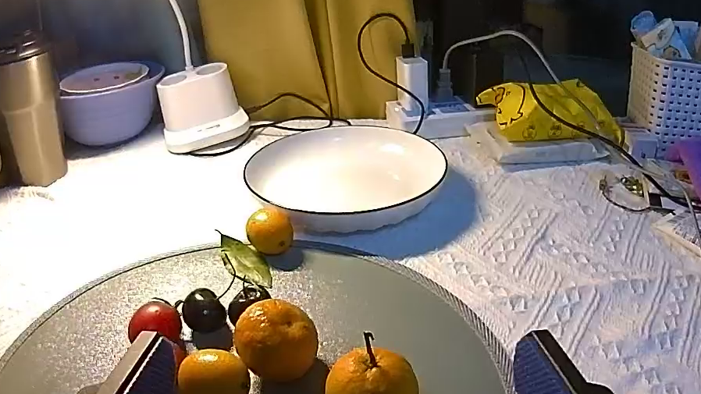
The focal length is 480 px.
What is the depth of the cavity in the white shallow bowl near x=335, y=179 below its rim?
Approx. 25mm.

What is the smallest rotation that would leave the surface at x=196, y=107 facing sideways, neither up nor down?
Approx. 5 degrees.

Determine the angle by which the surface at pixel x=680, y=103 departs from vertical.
Approx. 0 degrees.

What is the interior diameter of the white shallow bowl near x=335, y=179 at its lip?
Approx. 171mm.

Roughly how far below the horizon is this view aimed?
Approx. 29 degrees.

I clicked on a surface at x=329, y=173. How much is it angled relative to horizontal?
Approx. 4 degrees.

